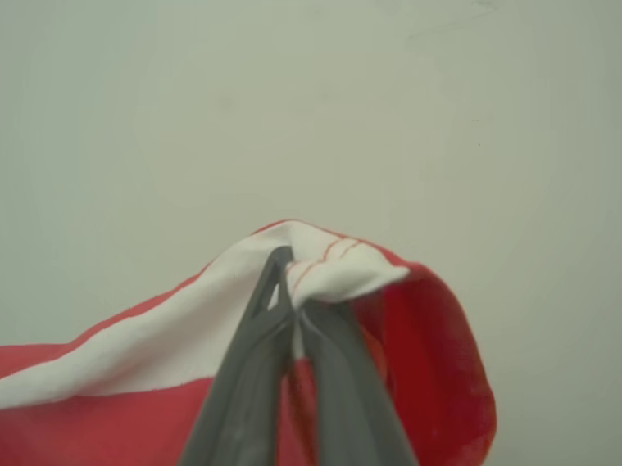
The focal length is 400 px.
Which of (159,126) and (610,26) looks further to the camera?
(159,126)

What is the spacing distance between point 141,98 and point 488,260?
47.2 centimetres

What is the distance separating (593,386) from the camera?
0.44 meters

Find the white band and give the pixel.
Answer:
(141, 351)

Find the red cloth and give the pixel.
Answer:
(34, 444)

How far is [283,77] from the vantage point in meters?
0.48

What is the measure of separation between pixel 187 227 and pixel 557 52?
1.532 ft

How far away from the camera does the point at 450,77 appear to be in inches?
17.33

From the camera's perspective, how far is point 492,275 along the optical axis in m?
0.46

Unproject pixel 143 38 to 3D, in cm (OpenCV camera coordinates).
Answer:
(-20.7, -24.2, 50.2)

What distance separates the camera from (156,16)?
0.49 m

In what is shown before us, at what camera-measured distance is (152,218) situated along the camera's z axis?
529 millimetres

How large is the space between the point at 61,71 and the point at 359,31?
0.39m

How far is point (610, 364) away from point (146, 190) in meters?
0.60

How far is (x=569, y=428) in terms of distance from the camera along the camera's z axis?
451 mm

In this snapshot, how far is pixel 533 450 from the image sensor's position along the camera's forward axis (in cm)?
46.3

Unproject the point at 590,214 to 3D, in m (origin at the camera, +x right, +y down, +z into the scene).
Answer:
(0.302, -0.021, 0.423)

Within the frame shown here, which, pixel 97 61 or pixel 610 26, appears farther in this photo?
pixel 97 61
